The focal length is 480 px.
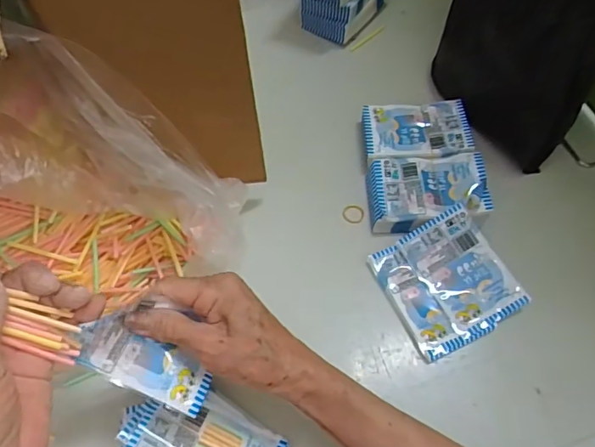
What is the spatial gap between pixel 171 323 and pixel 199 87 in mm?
169

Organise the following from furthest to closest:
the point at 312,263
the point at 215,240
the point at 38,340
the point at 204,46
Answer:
1. the point at 312,263
2. the point at 215,240
3. the point at 204,46
4. the point at 38,340

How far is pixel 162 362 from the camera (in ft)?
1.05

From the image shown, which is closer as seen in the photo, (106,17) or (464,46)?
(106,17)

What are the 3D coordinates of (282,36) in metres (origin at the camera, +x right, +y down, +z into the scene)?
(-0.019, -0.229, 0.594)

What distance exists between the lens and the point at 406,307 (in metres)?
0.43

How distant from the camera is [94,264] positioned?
0.43 meters

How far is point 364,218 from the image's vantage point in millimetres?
474

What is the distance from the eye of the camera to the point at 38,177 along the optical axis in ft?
1.22

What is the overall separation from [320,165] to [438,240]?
140mm

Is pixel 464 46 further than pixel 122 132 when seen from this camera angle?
Yes

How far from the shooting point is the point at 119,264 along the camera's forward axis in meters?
0.43

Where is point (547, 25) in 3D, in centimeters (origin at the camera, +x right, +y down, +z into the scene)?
(21.0, -16.6, 40.7)

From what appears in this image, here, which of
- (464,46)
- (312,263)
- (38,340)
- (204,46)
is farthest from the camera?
(464,46)

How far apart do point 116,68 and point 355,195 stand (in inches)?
9.87

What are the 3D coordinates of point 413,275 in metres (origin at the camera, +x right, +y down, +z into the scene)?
(0.105, 0.047, 0.438)

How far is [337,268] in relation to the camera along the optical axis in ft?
1.45

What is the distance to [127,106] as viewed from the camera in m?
0.35

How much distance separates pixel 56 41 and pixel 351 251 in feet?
0.94

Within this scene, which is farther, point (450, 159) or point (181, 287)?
point (450, 159)

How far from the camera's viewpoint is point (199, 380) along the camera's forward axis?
325 millimetres

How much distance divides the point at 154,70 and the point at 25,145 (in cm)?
11.5

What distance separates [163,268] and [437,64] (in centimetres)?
36.7
